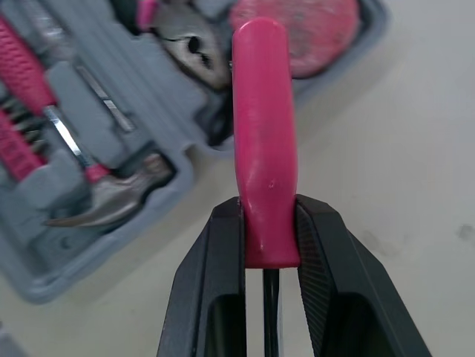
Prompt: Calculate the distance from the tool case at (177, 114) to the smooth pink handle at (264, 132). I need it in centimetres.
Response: 7.6 centimetres

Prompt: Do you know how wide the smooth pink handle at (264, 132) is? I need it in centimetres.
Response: 2.0 centimetres

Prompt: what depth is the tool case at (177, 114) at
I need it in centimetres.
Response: 15.3 centimetres

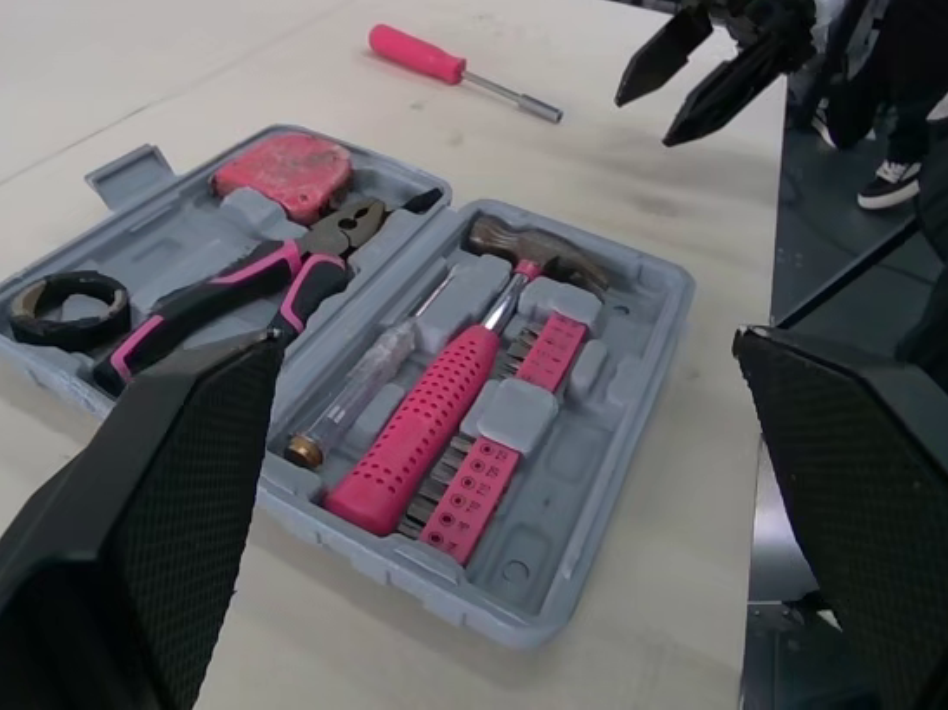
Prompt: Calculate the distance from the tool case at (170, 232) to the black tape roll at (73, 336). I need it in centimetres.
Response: 7.7 centimetres

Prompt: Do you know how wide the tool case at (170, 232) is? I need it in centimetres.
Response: 12.8 centimetres

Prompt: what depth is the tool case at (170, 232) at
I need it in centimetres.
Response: 31.0 centimetres

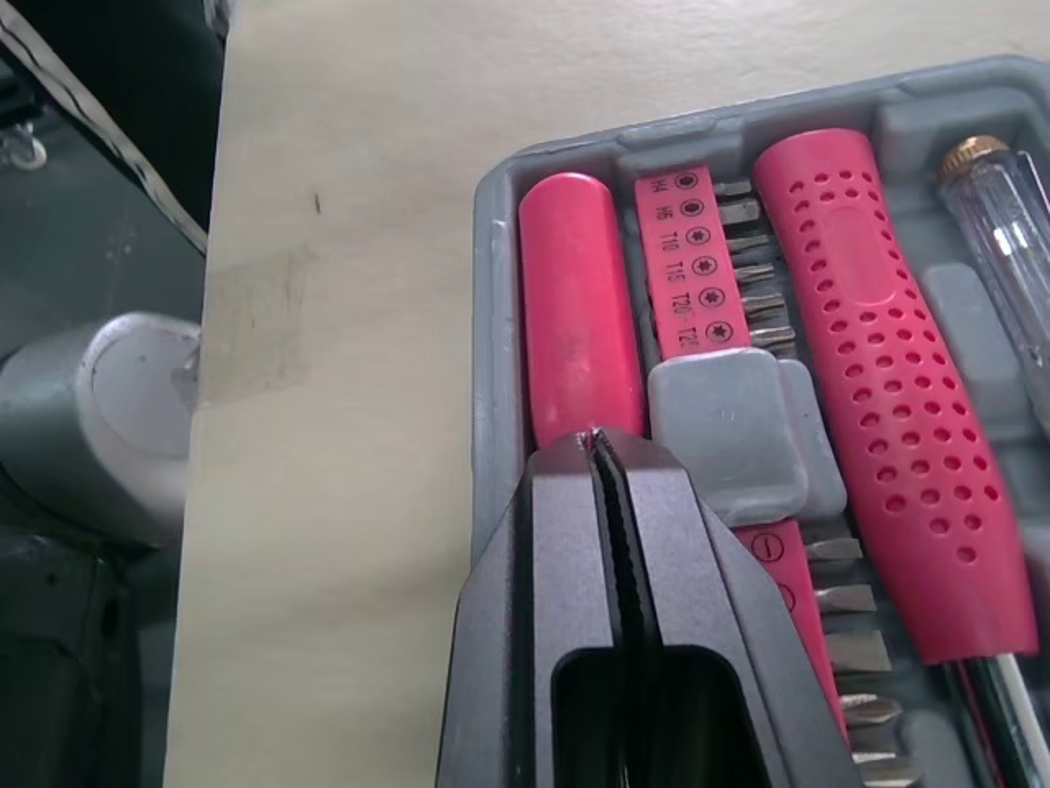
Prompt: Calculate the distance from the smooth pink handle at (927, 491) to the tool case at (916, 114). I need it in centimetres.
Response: 7.5 centimetres

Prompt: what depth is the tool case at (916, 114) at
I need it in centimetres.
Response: 12.3 centimetres

